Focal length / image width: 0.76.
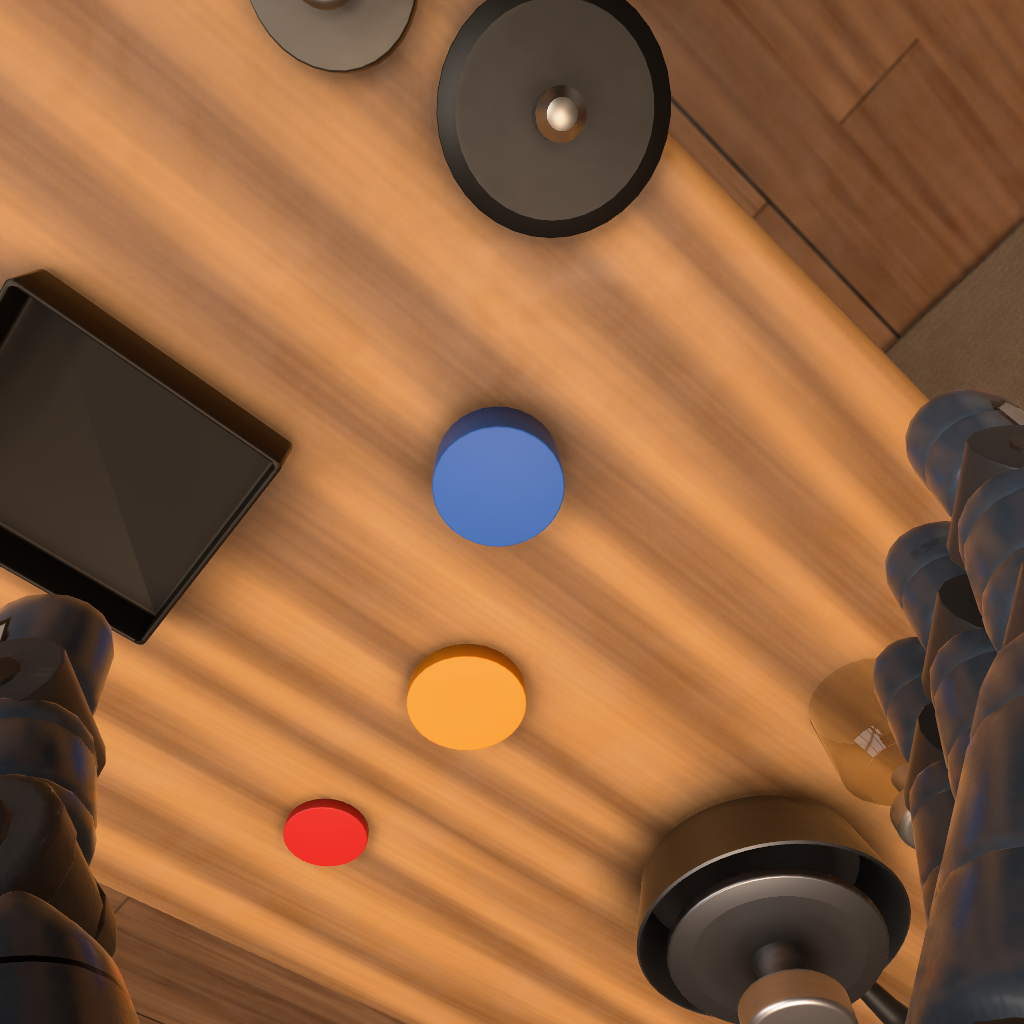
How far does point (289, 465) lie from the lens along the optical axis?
0.413m

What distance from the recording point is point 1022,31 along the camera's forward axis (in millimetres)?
1032

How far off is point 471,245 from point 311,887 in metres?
0.451

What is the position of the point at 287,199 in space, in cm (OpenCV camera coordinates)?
(-10.1, -14.1, 35.5)

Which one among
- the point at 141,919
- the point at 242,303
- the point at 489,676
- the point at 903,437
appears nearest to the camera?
the point at 242,303

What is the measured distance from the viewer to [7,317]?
0.362m

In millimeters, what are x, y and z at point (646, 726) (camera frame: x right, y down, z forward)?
(85, 136, 500)

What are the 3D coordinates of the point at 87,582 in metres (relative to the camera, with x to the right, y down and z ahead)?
(-0.233, 0.039, 0.432)

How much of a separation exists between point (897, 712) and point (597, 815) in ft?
1.437

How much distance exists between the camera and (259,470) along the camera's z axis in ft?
1.343

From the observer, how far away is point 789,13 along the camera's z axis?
1.015m

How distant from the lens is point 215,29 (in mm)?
325

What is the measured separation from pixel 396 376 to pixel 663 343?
0.134 meters

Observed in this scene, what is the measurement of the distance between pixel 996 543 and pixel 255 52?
35.2cm

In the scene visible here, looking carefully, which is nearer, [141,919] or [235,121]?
[235,121]

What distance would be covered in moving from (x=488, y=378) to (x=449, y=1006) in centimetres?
51.3

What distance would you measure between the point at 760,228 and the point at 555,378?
0.119m

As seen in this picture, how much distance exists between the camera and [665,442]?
0.414 m

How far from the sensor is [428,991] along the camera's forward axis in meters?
0.613

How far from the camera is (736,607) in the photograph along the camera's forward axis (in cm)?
46.1

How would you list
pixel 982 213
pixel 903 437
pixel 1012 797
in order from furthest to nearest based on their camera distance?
pixel 982 213, pixel 903 437, pixel 1012 797

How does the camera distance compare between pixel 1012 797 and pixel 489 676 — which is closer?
pixel 1012 797

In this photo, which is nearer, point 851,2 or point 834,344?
point 834,344
